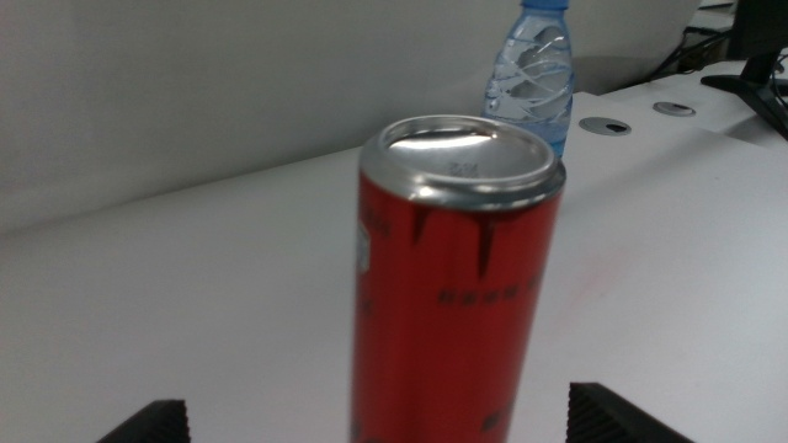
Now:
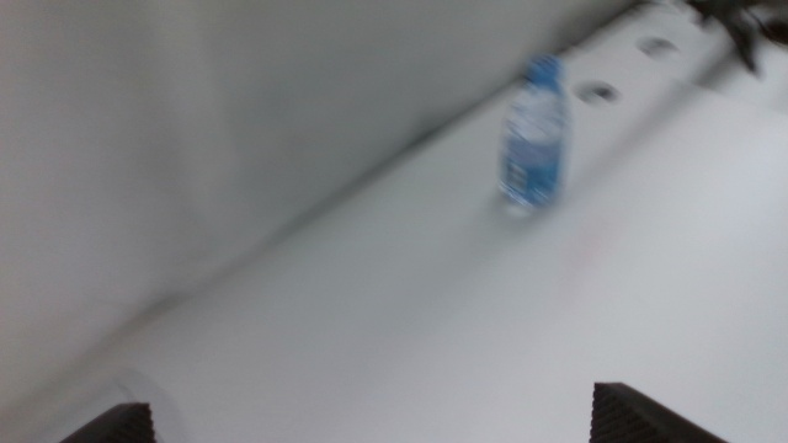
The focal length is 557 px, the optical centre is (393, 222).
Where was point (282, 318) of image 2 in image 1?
[54, 275]
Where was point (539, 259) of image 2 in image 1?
hidden
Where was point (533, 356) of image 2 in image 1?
hidden
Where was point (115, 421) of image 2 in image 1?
on the gripper
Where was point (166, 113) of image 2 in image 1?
out of view
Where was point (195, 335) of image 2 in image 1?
out of view
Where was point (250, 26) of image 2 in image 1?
out of view
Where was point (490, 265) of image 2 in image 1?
hidden
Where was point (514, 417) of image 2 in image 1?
out of view
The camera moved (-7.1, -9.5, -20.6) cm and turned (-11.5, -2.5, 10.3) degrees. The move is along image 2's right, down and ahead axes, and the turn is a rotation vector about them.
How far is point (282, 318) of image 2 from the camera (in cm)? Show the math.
Match in image 1: (54, 275)
Lens distortion: small
Without the rotation = (54, 275) rotated by (11.5, 2.5, -10.3) degrees = (94, 219)
Shift in x = 94 − 282 = -188 px
Pixels from centre = 94 − 393 = -299 px
Depth = (focal length × move right − pixels from centre × move ahead) / shift = (557 × (-7.1) − (-299) × (-20.6)) / (-188) = (-3954.7 − 6159.4) / (-188) = -10114.1 / (-188) = 53.8 cm
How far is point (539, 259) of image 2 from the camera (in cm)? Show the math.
Match in image 1: hidden, so can't triangulate
Depth ≈ 54.9 cm
